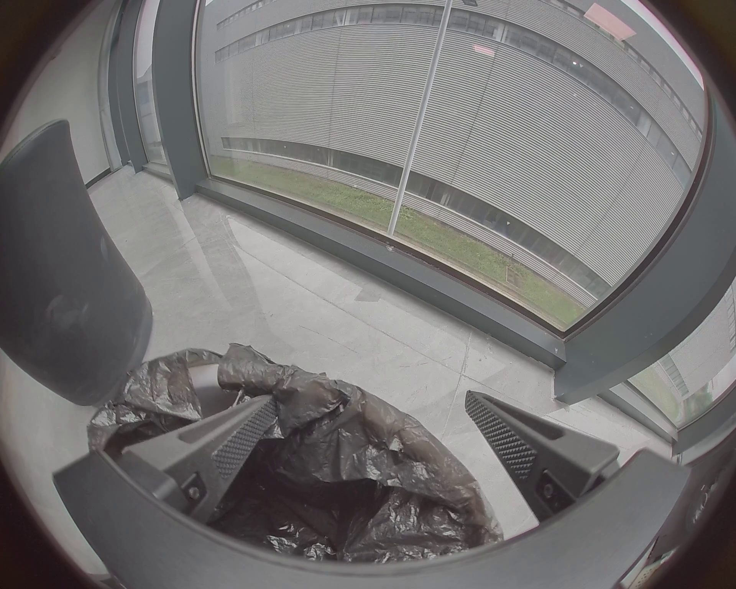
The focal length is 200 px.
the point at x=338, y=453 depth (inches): 2.7
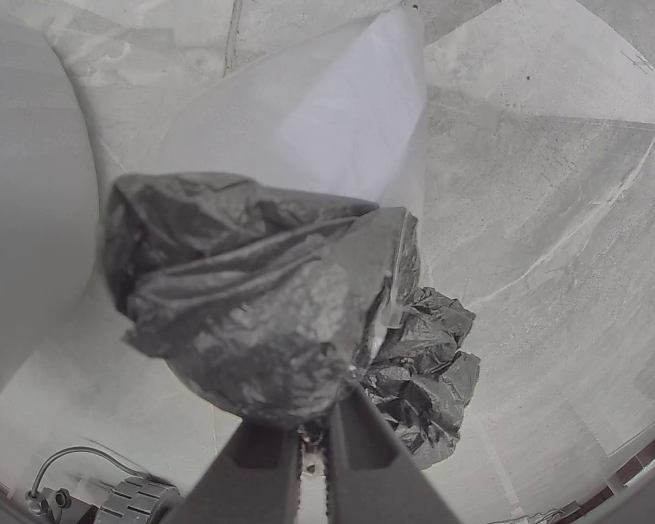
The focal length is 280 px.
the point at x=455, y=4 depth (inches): 3.3
